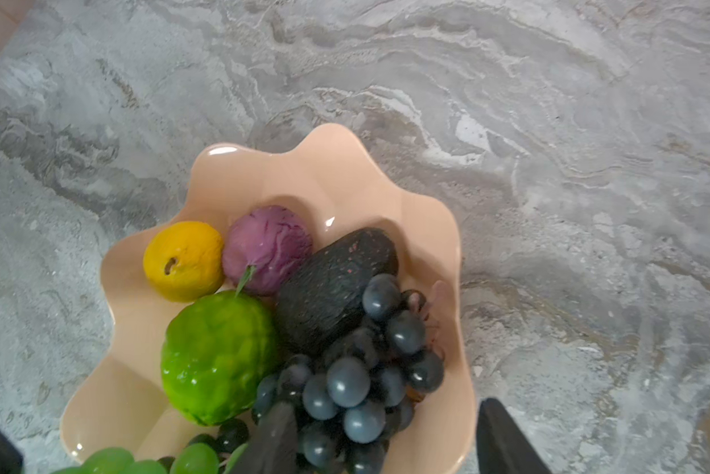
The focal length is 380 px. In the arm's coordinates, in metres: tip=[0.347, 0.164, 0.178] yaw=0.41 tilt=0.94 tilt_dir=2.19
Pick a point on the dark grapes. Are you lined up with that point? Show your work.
Dark grapes: pixel (363, 377)
Spot straight below the gripper: (438, 408)
Gap right in the image: about -0.024 m
Gap up in the image: about 0.012 m
Image right, in the arm's axes = (cos(yaw), sin(yaw)) = (cos(0.41), sin(0.41)) = (0.917, 0.399)
Image up, in the arm's axes = (-sin(yaw), cos(yaw)) = (-0.399, 0.917)
Move = gap right * image right + gap up * image up = -0.024 * (0.917, 0.399) + 0.012 * (-0.399, 0.917) = (-0.027, 0.001) m
New position = tip + move = (0.347, 0.164) + (-0.027, 0.001) = (0.320, 0.165) m
Distance to move = sqrt((-0.027)^2 + 0.001^2) = 0.027 m
Lined up (within 0.02 m)? 0.027 >= 0.02, so no
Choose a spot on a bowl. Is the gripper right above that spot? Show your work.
Bowl: pixel (334, 152)
Spot straight below the gripper: (438, 408)
Gap right in the image: about -0.058 m
Gap up in the image: about 0.144 m
Image right, in the arm's axes = (cos(yaw), sin(yaw)) = (cos(0.41), sin(0.41)) = (0.917, 0.399)
Image up, in the arm's axes = (-sin(yaw), cos(yaw)) = (-0.399, 0.917)
Move = gap right * image right + gap up * image up = -0.058 * (0.917, 0.399) + 0.144 * (-0.399, 0.917) = (-0.111, 0.109) m
New position = tip + move = (0.347, 0.164) + (-0.111, 0.109) = (0.236, 0.273) m
Distance to move = sqrt((-0.111)^2 + 0.109^2) = 0.156 m
Lined up (within 0.02 m)? 0.156 >= 0.02, so no
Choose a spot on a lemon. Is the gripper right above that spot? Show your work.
Lemon: pixel (184, 260)
Spot straight below the gripper: (438, 408)
Gap right in the image: about -0.145 m
Gap up in the image: about 0.076 m
Image right, in the arm's axes = (cos(yaw), sin(yaw)) = (cos(0.41), sin(0.41)) = (0.917, 0.399)
Image up, in the arm's axes = (-sin(yaw), cos(yaw)) = (-0.399, 0.917)
Move = gap right * image right + gap up * image up = -0.145 * (0.917, 0.399) + 0.076 * (-0.399, 0.917) = (-0.163, 0.012) m
New position = tip + move = (0.347, 0.164) + (-0.163, 0.012) = (0.184, 0.176) m
Distance to move = sqrt((-0.163)^2 + 0.012^2) = 0.163 m
Lined up (within 0.02 m)? 0.163 >= 0.02, so no
